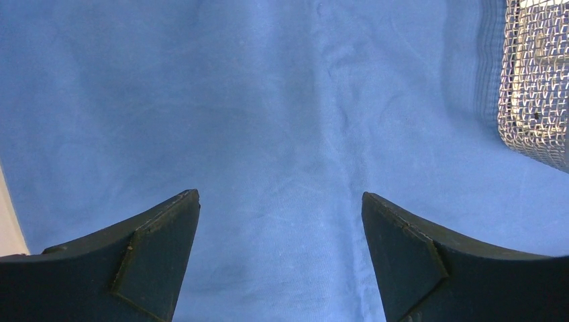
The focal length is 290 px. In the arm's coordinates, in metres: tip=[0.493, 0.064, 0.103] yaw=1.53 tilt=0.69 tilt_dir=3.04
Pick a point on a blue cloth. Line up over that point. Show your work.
Blue cloth: at (285, 105)
Going straight down, the gripper lands at: (276, 167)
Gap right in the image: about 0.007 m
Gap up in the image: about 0.047 m
Image right, in the arm's axes = (cos(yaw), sin(yaw)) = (cos(1.53), sin(1.53)) = (0.041, 0.999)
Image up, in the arm's axes = (-sin(yaw), cos(yaw)) = (-0.999, 0.041)
Move = gap right * image right + gap up * image up = 0.007 * (0.041, 0.999) + 0.047 * (-0.999, 0.041) = (-0.047, 0.009) m
New position = tip + move = (0.493, 0.064) + (-0.047, 0.009) = (0.446, 0.073) m
Distance to move = sqrt((-0.047)^2 + 0.009^2) = 0.048 m
Lined up already (within 0.02 m)? 0.048 >= 0.02, so no
